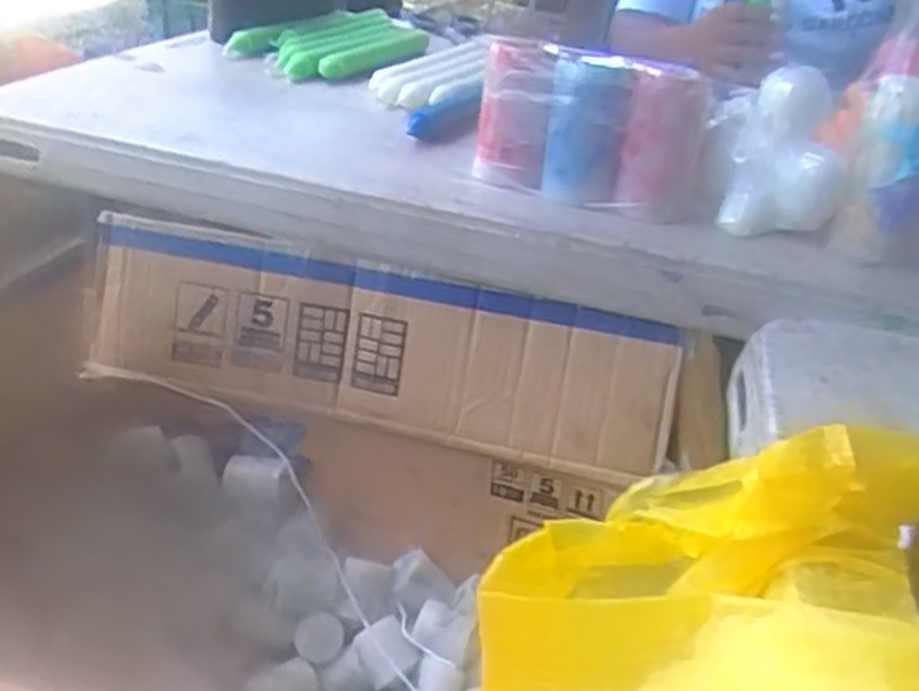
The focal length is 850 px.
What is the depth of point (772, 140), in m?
0.521
